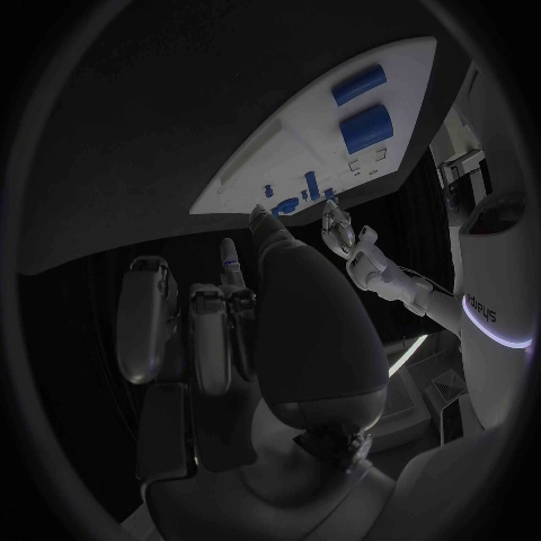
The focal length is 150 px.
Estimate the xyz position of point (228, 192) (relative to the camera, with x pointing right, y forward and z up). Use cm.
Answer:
(-6.6, 24.5, 10.7)

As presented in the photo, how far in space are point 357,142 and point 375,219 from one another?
3.954 feet

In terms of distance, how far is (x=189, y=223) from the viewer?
0.327 m

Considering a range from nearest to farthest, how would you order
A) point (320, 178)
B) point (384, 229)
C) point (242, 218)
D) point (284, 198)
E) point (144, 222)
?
point (144, 222) → point (320, 178) → point (284, 198) → point (242, 218) → point (384, 229)

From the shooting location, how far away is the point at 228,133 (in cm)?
13.8

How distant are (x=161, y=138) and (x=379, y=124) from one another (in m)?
0.235

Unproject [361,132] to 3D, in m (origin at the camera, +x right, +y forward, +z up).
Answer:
(0.110, 0.128, 0.128)

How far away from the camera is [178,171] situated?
0.162 meters

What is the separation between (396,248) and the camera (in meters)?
1.014

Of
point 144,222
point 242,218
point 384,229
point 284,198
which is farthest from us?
point 384,229

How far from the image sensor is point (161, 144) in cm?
11.3

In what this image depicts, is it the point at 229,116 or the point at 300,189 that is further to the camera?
the point at 300,189

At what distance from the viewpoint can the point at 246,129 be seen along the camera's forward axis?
0.139 m

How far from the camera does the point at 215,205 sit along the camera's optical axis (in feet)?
0.921

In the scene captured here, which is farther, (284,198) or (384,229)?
(384,229)

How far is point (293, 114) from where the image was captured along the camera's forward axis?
0.124m

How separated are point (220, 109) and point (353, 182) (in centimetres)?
36.4

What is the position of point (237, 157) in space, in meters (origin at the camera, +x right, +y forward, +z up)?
(-0.036, 0.166, 0.111)

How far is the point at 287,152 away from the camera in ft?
0.541

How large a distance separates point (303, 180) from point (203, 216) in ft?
0.740

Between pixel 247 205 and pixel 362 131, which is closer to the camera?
pixel 362 131

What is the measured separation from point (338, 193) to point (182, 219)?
45.2 cm

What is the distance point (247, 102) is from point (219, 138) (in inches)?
1.89
